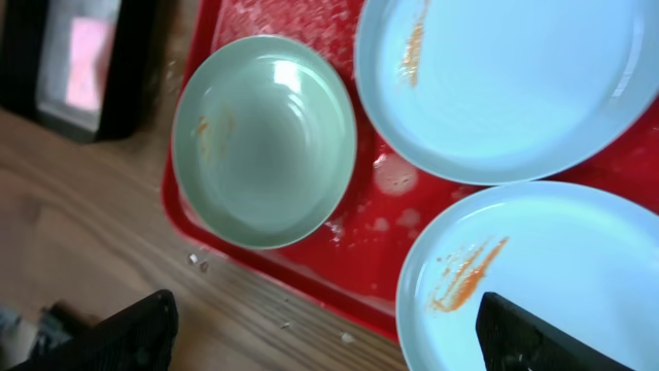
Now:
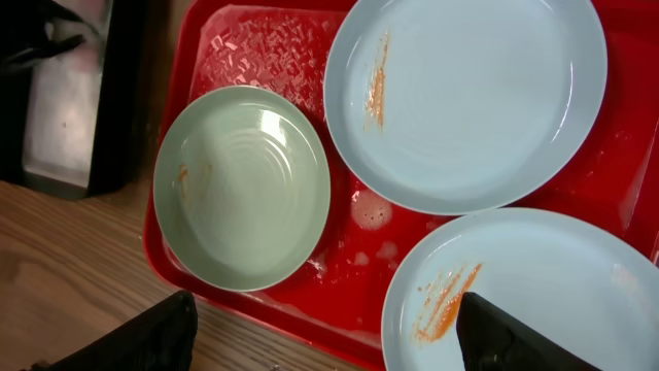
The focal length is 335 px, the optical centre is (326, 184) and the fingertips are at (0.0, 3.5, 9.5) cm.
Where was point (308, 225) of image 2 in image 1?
[328, 187]
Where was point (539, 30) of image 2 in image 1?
out of view
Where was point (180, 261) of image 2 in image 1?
[197, 215]
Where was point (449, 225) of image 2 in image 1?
[476, 196]
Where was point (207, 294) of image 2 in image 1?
[223, 249]
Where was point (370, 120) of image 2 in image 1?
[402, 79]
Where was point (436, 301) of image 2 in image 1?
[455, 272]
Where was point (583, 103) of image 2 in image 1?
[645, 75]
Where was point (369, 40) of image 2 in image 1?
out of view
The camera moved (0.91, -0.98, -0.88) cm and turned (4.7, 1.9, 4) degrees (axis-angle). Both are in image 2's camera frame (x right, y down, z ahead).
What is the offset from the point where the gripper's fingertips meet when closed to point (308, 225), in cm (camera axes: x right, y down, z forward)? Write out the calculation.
Same point in image 1: (328, 187)
Lens distortion: small
Without the rotation = (328, 187) rotated by (-4.7, -1.9, -4) degrees = (318, 215)
Disparity in x = 318 - 308 = 10 px
Pixels from centre = 318 - 326 = -8 px
Depth = (focal length * move right - pixels from centre * move ahead) / disparity = (335 * 0.91 - (-8) * (-0.88)) / 10 = (304.85 - 7.04) / 10 = 297.81 / 10 = 29.8 cm
Right of the camera = (x - centre x) * depth / focal length = (308 - 326) * 29.8 / 335 = -1.6 cm
Down from the camera = (y - centre y) * depth / focal length = (225 - 184) * 29.8 / 335 = 3.6 cm
From the fingertips = (right, down, depth) - fingertips = (-1.6, 3.6, 29.8) - (0.0, 3.5, 9.5) = (-1.6, 0.1, 20.3) cm
If I closed now, would that point be between the fingertips? no
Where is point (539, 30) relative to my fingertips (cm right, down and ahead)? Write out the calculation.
Same point in image 1: out of view, so can't triangulate
Depth by eye ~ 22.6 cm
Right of the camera ~ 14.5 cm
Down from the camera ~ -10.5 cm
From the fingertips = (right, down, depth) - fingertips = (14.5, -10.5, 22.6) - (0.0, 3.5, 9.5) = (14.5, -14.0, 13.1) cm
If I closed now, would that point be between the fingertips? no
